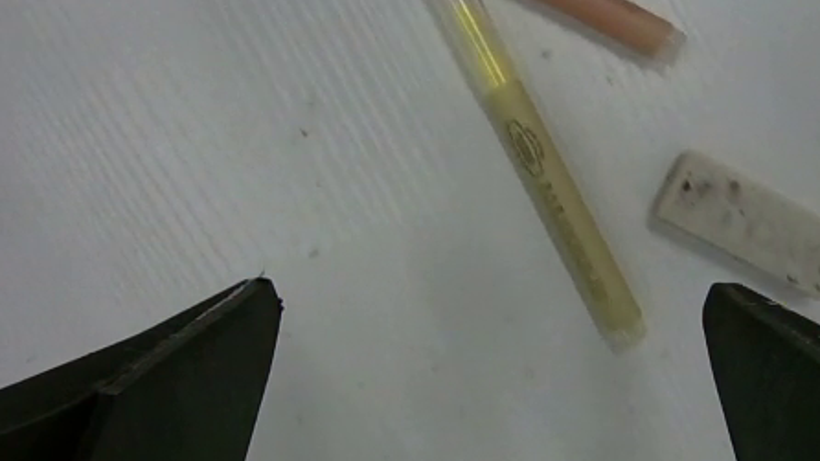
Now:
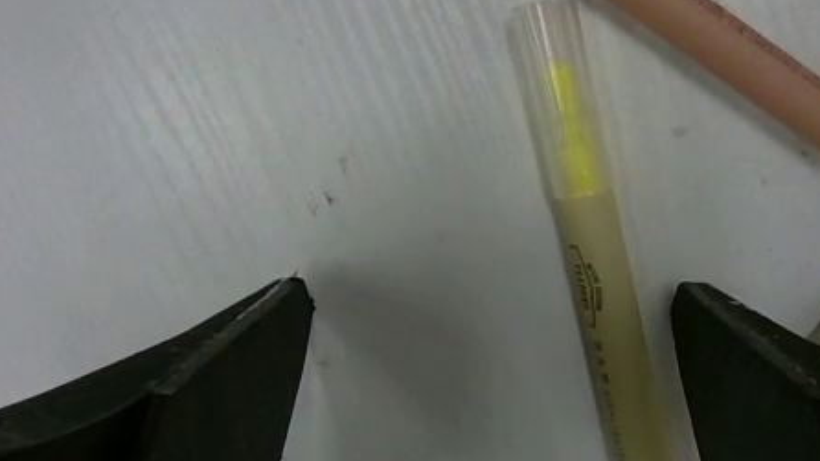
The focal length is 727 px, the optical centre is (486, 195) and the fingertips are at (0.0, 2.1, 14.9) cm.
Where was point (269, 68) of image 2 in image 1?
[250, 46]
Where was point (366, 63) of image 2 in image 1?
[319, 32]
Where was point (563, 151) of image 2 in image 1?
[480, 59]
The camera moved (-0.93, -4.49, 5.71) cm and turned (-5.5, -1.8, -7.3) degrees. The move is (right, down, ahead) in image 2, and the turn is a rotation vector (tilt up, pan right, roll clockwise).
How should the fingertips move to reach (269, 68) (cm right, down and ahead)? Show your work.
Match in image 1: (250, 46)
Lens distortion: small
Corrected for the turn = (250, 46) rotated by (5.5, 1.8, 7.3) degrees = (295, -55)
Disparity in y = -55 - 68 = -123 px
Pixels from centre = -55 - 195 = -250 px
Depth = (focal length × move down - pixels from centre × move ahead) / disparity = (727 × (-4.49) - (-250) × 5.71) / (-123) = (-3264.23 - (-1427.5)) / (-123) = -1836.73 / (-123) = 14.9 cm
Right of the camera = (x - centre x) × depth / focal length = (269 - 486) × 14.9 / 727 = -4.4 cm
Down from the camera = (y - centre y) × depth / focal length = (68 - 195) × 14.9 / 727 = -2.6 cm
Offset = (right, down, depth) - fingertips = (-4.4, -2.6, 14.9) - (0.0, 2.1, 14.9) = (-4.4, -4.7, 0.0) cm
Between the fingers? no
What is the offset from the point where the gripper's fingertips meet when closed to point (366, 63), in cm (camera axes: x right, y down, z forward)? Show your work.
Match in image 1: (319, 32)
Lens distortion: small
Corrected for the turn = (319, 32) rotated by (5.5, 1.8, 7.3) degrees = (365, -61)
Disparity in y = -61 - 63 = -124 px
Pixels from centre = -61 - 195 = -256 px
Depth = (focal length × move down - pixels from centre × move ahead) / disparity = (727 × (-4.49) - (-256) × 5.71) / (-124) = (-3264.23 - (-1461.76)) / (-124) = -1802.47 / (-124) = 14.5 cm
Right of the camera = (x - centre x) × depth / focal length = (366 - 486) × 14.5 / 727 = -2.4 cm
Down from the camera = (y - centre y) × depth / focal length = (63 - 195) × 14.5 / 727 = -2.6 cm
Offset = (right, down, depth) - fingertips = (-2.4, -2.6, 14.5) - (0.0, 2.1, 14.9) = (-2.4, -4.7, -0.4) cm
Between the fingers? no
